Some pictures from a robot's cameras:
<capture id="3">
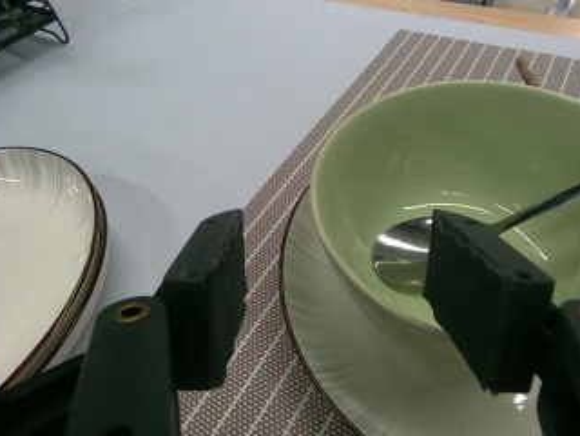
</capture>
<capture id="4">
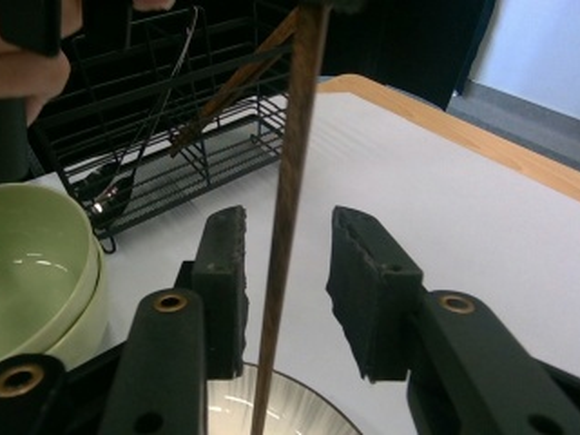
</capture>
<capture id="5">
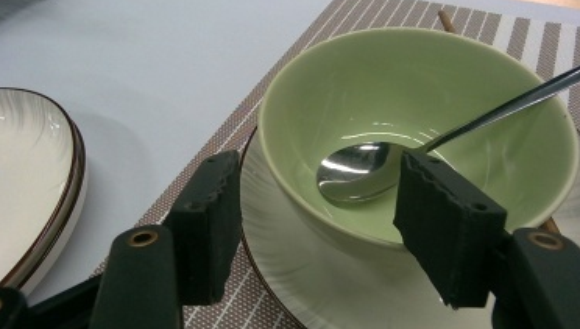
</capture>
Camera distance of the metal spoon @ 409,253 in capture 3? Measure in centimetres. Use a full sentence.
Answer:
Relative to the camera, the metal spoon @ 409,253 in capture 3 sits at a depth of 17.6 cm.
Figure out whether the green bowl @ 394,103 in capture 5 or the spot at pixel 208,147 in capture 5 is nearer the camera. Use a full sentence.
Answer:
Between the spot at pixel 208,147 in capture 5 and the green bowl @ 394,103 in capture 5, the one more in the foreground is the green bowl @ 394,103 in capture 5.
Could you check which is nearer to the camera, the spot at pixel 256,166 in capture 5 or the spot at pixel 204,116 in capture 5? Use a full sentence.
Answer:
Of the spot at pixel 256,166 in capture 5 and the spot at pixel 204,116 in capture 5, the one in front from the camera's view is the spot at pixel 256,166 in capture 5.
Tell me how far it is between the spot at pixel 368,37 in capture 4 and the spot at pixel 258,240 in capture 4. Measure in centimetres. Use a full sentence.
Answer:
The spot at pixel 368,37 in capture 4 and the spot at pixel 258,240 in capture 4 are 132.2 cm apart.
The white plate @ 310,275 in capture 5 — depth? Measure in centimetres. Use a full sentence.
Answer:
The camera is separated from the white plate @ 310,275 in capture 5 by 16.2 cm.
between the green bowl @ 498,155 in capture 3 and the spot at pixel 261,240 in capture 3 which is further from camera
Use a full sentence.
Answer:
Seen from the camera, of the green bowl @ 498,155 in capture 3 and the spot at pixel 261,240 in capture 3 the further one is the spot at pixel 261,240 in capture 3.
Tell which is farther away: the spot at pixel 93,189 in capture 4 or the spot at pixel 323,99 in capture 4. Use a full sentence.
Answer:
For the spot at pixel 93,189 in capture 4 versus the spot at pixel 323,99 in capture 4, the deeper object is the spot at pixel 323,99 in capture 4.
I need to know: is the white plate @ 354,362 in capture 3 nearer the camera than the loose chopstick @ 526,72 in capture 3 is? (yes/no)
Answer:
yes
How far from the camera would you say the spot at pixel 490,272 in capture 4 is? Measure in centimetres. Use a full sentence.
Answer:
The distance from the camera to the spot at pixel 490,272 in capture 4 is 30.9 cm.
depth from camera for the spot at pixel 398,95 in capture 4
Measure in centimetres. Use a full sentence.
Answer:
The camera depth at the spot at pixel 398,95 in capture 4 is 56.2 cm.
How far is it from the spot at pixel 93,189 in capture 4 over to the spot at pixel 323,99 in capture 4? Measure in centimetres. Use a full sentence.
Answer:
Measured point to point, the spot at pixel 93,189 in capture 4 and the spot at pixel 323,99 in capture 4 are 31.5 cm apart.
